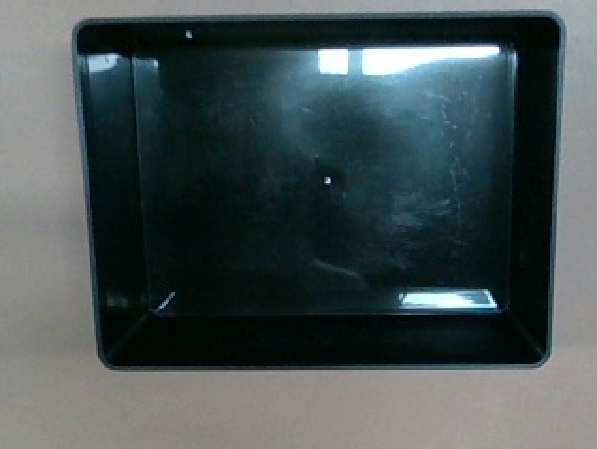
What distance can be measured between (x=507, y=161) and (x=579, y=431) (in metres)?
0.239

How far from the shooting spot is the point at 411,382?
60.7 cm

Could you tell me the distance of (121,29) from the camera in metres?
0.512

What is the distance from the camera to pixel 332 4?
0.568 meters

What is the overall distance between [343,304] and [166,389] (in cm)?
17.0

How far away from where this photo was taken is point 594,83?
558 mm

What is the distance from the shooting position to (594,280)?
58.0 centimetres

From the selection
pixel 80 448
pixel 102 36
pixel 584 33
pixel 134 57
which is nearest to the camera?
pixel 102 36

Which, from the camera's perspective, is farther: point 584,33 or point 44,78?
point 44,78

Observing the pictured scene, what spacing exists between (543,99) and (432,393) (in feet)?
0.848

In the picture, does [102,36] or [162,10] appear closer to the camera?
[102,36]

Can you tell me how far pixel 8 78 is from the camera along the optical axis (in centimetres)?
60.2

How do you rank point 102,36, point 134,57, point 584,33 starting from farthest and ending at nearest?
point 134,57 > point 584,33 > point 102,36

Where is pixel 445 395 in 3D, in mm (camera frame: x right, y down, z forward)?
(124, 144, 606)

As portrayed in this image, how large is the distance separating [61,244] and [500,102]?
376mm

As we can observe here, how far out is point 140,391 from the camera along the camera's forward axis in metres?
0.631

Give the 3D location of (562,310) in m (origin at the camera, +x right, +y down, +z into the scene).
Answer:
(0.217, 0.071, 0.586)

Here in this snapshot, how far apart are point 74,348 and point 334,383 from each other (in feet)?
0.736

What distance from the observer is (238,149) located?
1.943ft

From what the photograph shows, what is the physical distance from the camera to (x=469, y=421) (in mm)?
607

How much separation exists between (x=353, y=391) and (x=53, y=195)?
11.71 inches

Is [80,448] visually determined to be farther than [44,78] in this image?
Yes

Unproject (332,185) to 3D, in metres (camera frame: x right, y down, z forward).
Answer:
(0.028, -0.031, 0.589)
